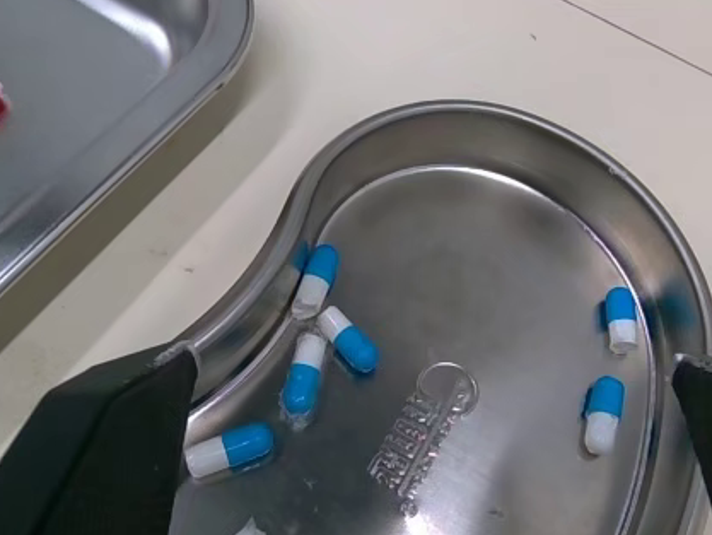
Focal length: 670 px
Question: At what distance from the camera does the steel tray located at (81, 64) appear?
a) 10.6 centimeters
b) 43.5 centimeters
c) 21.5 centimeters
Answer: c

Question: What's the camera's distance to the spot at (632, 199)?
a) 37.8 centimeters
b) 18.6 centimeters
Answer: b

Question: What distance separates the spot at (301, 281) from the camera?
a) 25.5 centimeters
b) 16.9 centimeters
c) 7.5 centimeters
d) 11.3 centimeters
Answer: b

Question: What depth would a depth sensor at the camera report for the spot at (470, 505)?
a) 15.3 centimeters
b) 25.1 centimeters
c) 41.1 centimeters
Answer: a

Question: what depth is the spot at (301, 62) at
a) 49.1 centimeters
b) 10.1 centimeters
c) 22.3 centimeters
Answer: c

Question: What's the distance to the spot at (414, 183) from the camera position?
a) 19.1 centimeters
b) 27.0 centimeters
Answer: a

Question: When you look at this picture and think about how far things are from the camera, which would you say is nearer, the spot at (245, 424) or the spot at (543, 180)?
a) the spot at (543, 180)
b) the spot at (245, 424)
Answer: b

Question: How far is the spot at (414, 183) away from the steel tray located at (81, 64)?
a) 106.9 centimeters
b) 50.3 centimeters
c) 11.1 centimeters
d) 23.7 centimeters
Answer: c

